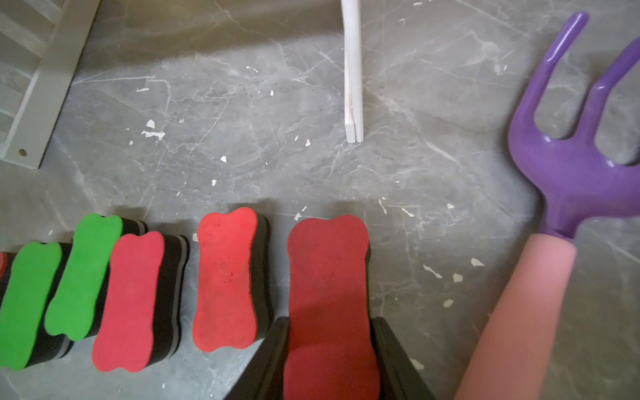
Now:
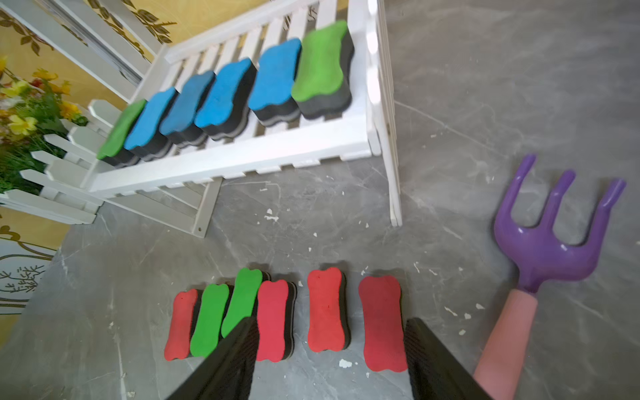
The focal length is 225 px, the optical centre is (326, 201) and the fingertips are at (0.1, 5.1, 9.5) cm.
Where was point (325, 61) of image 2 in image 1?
out of view
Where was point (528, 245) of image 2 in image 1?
[560, 164]
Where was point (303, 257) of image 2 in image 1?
[203, 195]
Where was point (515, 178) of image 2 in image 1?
[545, 60]
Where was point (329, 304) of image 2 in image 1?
[232, 270]
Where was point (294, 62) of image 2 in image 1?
out of view
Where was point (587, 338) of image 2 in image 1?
[632, 304]
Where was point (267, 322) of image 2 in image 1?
[124, 304]
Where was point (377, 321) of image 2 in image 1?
[318, 292]
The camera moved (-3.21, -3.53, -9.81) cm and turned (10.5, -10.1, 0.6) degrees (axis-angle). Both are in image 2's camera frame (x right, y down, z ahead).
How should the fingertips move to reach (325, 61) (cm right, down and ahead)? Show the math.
In image 1: out of view, so can't triangulate
Depth ≈ 16.0 cm
Right of the camera ≈ 0.0 cm
Down from the camera ≈ -9.3 cm
Offset = (right, down, depth) - fingertips = (0.0, -9.3, 16.0) - (0.1, 5.1, 9.5) = (-0.1, -14.4, 6.5) cm
Would the fingertips close on that exact spot? no
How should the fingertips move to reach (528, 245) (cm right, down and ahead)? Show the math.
In image 1: (560, 164)
Lens distortion: small
Corrected for the turn = (560, 164) rotated by (-10.5, 10.1, -0.6) degrees = (656, 199)
Disparity in x = 656 - 528 = 128 px
Pixels from centre = 656 - 326 = 330 px
Depth = (focal length · move right - pixels from centre · move ahead) / disparity = (225 · (-3.21) - 330 · (-9.81)) / 128 = (-722.25 - (-3237.3)) / 128 = 2515.05 / 128 = 19.6 cm
Right of the camera ≈ 17.6 cm
Down from the camera ≈ 3.5 cm
Offset = (right, down, depth) - fingertips = (17.6, 3.5, 19.6) - (0.1, 5.1, 9.5) = (17.5, -1.6, 10.1) cm
Would the fingertips close on that exact spot? no
